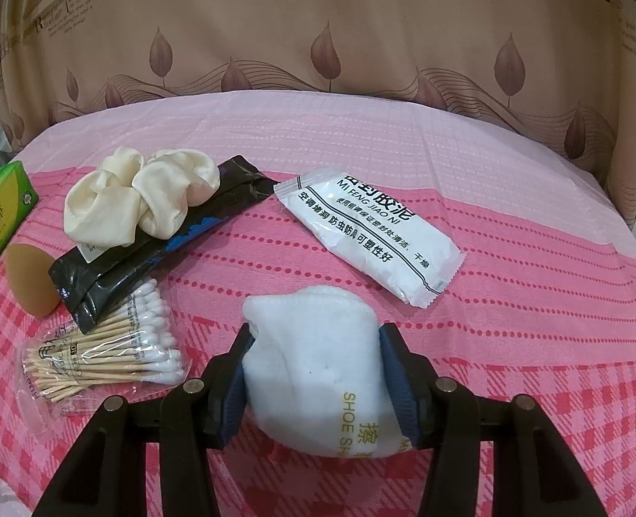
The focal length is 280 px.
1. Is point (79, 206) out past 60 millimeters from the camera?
yes
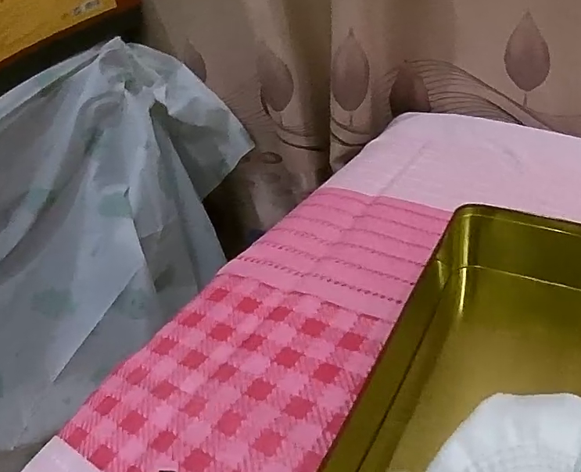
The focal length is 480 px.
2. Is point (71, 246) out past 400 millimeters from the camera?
yes
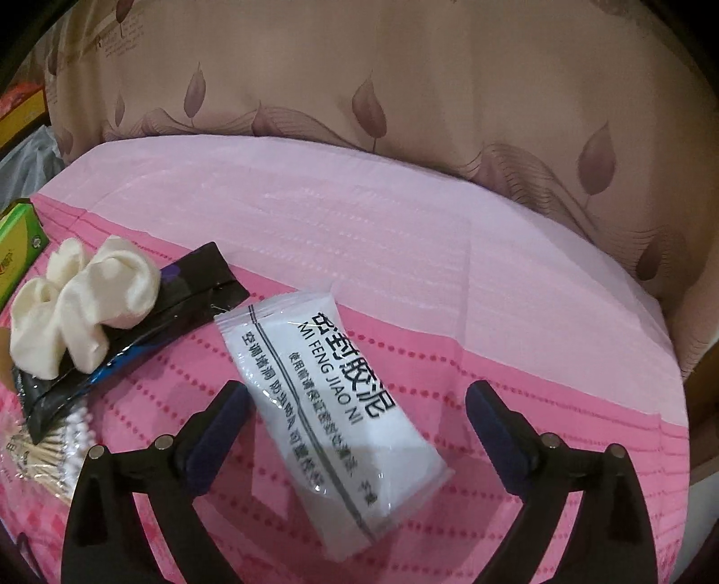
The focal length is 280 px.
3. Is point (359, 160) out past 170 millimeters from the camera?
yes
